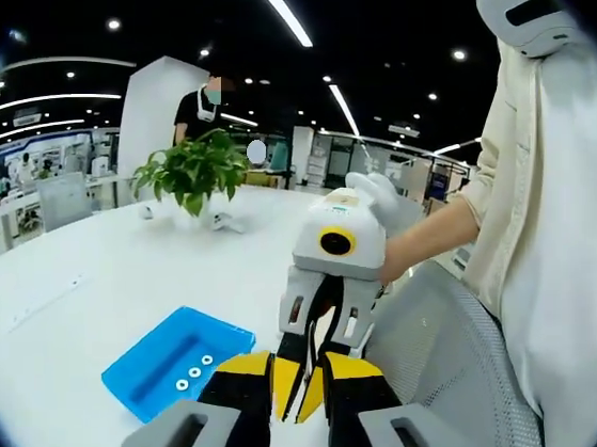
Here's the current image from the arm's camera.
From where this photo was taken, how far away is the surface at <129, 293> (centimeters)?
approx. 33.4 centimeters
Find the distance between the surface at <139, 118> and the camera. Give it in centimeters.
approx. 226.6 centimeters
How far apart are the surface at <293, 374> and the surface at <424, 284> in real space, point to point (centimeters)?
approx. 25.5 centimeters
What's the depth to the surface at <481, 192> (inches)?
approx. 9.7 inches
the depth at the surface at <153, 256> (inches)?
approx. 19.3 inches
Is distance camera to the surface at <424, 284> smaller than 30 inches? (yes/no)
yes
